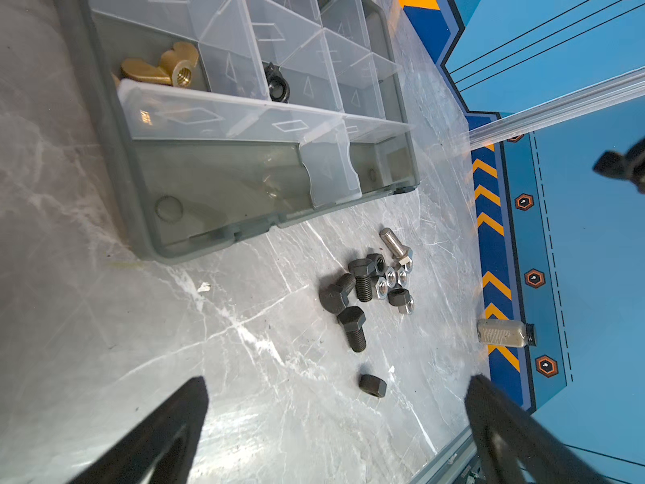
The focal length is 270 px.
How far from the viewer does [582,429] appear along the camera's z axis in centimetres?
56.5

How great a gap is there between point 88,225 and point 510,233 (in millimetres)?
865

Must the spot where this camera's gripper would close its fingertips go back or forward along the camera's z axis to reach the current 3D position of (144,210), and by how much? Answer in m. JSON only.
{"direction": "forward", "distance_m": 0.024}

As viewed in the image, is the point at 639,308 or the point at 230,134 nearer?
the point at 230,134

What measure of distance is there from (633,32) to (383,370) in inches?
30.97

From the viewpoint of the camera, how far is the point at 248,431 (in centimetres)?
19.1

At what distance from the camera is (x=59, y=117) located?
139 millimetres

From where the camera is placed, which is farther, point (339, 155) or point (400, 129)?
point (400, 129)

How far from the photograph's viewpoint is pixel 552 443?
0.203 ft

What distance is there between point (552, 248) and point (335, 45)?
29.05 inches

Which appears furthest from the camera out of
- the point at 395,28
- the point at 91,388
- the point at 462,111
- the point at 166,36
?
the point at 462,111

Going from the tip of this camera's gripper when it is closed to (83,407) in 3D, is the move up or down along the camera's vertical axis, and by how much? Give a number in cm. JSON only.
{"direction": "down", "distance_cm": 2.4}

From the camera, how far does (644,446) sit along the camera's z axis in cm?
50.4

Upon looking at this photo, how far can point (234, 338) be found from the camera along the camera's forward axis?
0.625 ft

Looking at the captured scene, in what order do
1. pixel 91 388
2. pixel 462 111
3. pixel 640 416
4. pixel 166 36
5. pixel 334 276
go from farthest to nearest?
pixel 462 111 → pixel 640 416 → pixel 334 276 → pixel 166 36 → pixel 91 388

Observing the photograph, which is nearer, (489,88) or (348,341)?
(348,341)

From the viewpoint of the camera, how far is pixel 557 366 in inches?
23.98

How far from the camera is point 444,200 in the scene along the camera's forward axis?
0.536m

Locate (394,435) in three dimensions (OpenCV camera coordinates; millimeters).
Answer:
(85, 212, 315)

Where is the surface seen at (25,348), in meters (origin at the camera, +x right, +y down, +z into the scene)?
(-0.127, 0.043, 0.125)

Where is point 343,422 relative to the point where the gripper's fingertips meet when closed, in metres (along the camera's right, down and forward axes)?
(0.016, 0.110, 0.163)

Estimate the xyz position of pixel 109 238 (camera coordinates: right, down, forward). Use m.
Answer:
(-0.110, -0.002, 0.148)

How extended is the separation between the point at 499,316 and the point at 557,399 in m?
0.198

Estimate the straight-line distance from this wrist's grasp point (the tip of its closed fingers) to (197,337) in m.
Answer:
0.114

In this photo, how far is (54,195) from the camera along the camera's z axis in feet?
0.445

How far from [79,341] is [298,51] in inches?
9.03

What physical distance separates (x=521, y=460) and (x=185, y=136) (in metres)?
0.206
